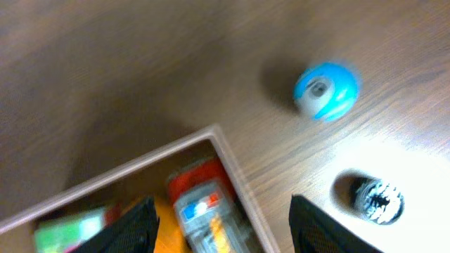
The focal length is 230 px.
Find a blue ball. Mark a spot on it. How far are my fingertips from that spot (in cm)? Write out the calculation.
Where the fingertips would meet: at (223, 207), depth ≈ 9.5 cm
Blue ball: at (327, 86), depth ≈ 21.0 cm
Ahead = object depth - fingertip depth = 21.0 - 9.5 = 11.5 cm
Right of the fingertips ≈ 9.5 cm
Down from the fingertips ≈ -7.1 cm
Distance = sqrt(ahead^2 + right^2 + down^2) = sqrt(11.5^2 + 9.5^2 + (-7.1)^2) = 16.5 cm
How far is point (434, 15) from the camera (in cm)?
27.8
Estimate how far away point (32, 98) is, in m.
0.249
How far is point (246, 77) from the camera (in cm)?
26.2
